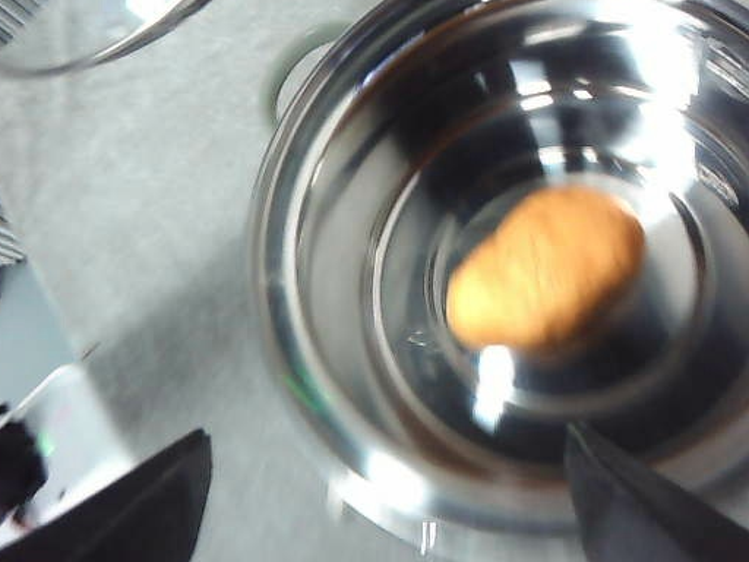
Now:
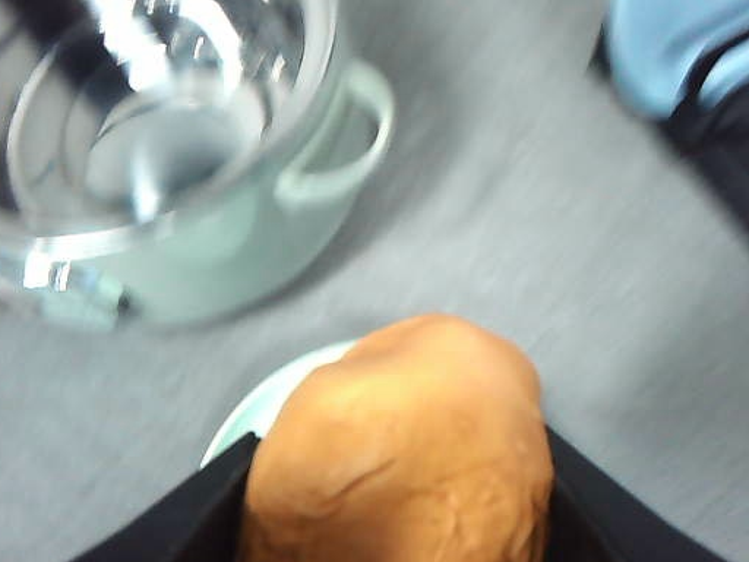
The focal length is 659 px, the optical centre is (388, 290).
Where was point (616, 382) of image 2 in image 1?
out of view
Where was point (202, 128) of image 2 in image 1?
hidden
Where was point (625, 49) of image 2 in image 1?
out of view
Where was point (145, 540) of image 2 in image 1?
on the gripper
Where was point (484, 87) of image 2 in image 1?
out of view
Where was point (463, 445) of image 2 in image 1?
moved
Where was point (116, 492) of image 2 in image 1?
out of view
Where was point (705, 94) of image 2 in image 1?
out of view
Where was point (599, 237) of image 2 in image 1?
out of view
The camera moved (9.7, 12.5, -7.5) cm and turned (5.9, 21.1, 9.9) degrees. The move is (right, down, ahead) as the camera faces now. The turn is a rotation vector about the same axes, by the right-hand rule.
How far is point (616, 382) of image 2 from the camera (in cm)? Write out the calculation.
Match in image 1: out of view, so can't triangulate
Depth by eye: about 38.2 cm
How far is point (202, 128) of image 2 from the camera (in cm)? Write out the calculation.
Match in image 1: hidden, so can't triangulate
Depth by eye: about 42.7 cm
